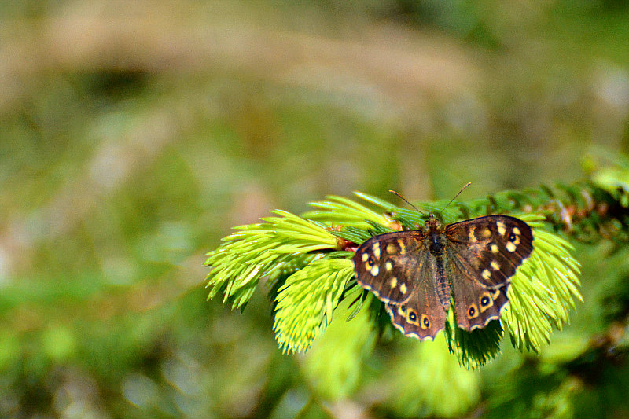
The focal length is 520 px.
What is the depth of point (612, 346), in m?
0.159
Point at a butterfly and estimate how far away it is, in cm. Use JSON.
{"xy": [444, 270], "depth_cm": 13.8}
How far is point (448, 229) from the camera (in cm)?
14.5
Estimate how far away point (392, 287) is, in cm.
12.7
